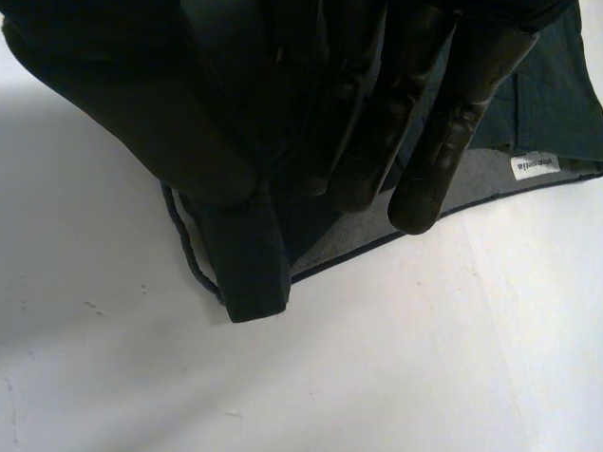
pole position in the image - No pole in this image.
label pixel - (536, 166)
